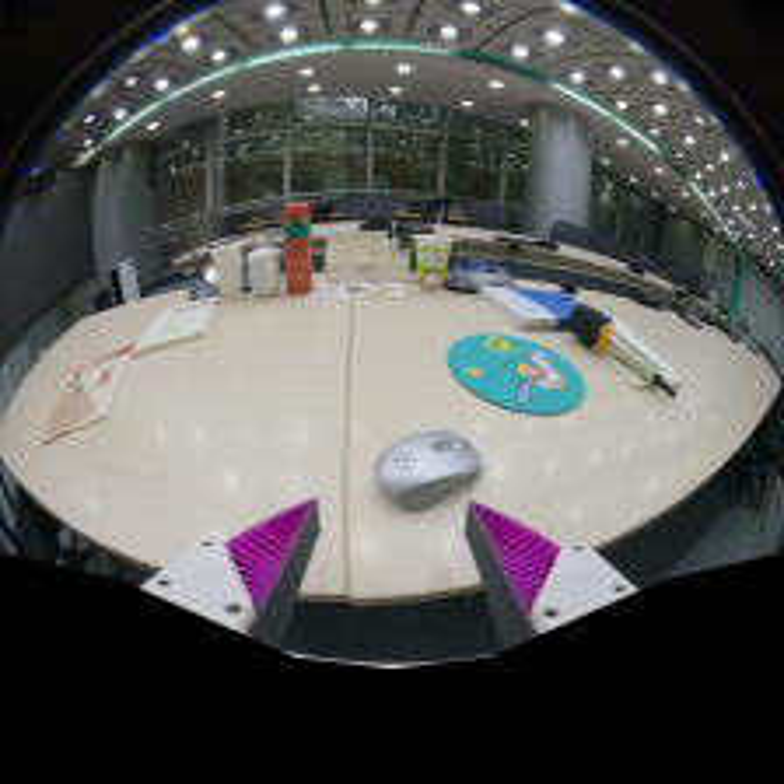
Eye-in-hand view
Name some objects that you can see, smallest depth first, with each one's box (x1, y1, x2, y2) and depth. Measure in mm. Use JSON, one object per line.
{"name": "silver computer mouse", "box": [374, 430, 483, 511], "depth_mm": 242}
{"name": "teal round mouse pad", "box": [448, 332, 584, 416], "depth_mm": 420}
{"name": "white notebook", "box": [133, 301, 214, 357], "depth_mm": 539}
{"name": "red bottle", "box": [284, 203, 312, 294], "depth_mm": 575}
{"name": "blue and white book", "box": [480, 287, 578, 329], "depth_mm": 590}
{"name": "white mug", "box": [245, 245, 284, 298], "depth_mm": 620}
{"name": "green paper cup", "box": [413, 234, 452, 290], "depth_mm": 638}

